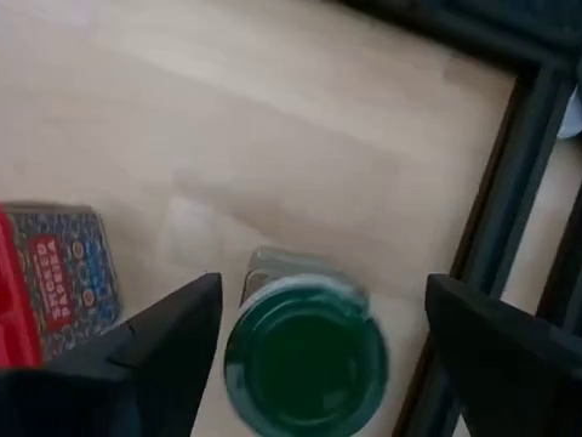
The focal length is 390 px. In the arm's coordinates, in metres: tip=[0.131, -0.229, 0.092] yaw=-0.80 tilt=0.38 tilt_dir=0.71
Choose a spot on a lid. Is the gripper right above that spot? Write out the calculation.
Lid: at (304, 350)
Where the gripper would land: (323, 286)
Offset right in the picture ≈ -0.005 m
Offset up in the picture ≈ -0.016 m
Picture right, in the arm's axes = (cos(yaw), sin(yaw)) = (cos(-0.80), sin(-0.80)) = (0.697, -0.717)
Picture up, in the arm's axes = (-sin(yaw), cos(yaw)) = (0.717, 0.697)
Move = offset right × picture right + offset up × picture up = -0.005 × (0.697, -0.717) + (-0.016) × (0.717, 0.697) = (-0.015, -0.008) m
New position = tip + move = (0.131, -0.229) + (-0.015, -0.008) = (0.116, -0.237) m
Distance to move = √((-0.015)² + (-0.008)²) = 0.017 m
Lined up (within 0.02 m)? 0.017 < 0.02, so yes
